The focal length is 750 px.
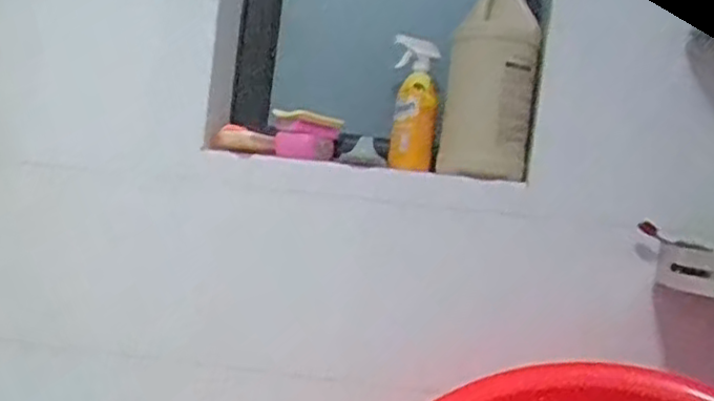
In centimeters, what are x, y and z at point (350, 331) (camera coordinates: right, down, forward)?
(-1.4, 27.0, 154.9)

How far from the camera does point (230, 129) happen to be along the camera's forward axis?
124.4 centimetres

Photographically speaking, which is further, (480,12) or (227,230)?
(227,230)

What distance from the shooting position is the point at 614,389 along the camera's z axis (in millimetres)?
982

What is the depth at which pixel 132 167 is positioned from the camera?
1.33 metres

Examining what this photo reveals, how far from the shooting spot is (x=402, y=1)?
124.2cm

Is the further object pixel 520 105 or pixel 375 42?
pixel 375 42

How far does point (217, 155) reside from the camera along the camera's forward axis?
49.94 inches

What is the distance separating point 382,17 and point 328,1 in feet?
0.48

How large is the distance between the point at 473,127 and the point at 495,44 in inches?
5.63

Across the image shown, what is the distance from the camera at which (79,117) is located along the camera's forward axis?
1.31m

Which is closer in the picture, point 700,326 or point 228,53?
point 700,326

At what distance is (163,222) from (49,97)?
0.29m

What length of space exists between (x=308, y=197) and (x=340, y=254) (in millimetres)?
146

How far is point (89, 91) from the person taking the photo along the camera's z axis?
129.6 centimetres

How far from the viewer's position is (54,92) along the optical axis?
1293mm

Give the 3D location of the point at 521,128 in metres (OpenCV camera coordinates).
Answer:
(0.254, -0.111, 1.159)

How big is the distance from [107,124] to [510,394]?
80.7cm

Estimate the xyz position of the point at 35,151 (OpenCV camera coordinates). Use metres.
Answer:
(-0.567, -0.086, 1.324)

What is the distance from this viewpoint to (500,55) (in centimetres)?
113.9

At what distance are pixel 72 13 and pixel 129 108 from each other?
0.18 m
